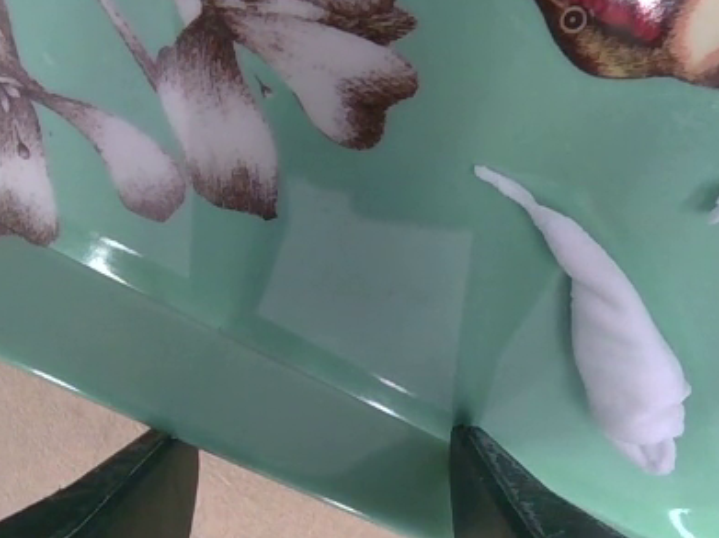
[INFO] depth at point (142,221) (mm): 128
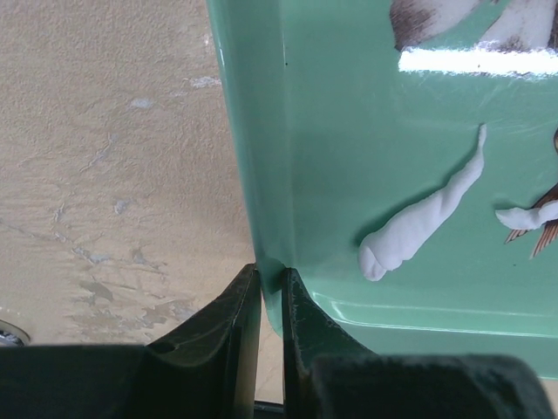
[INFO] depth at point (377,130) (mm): 108
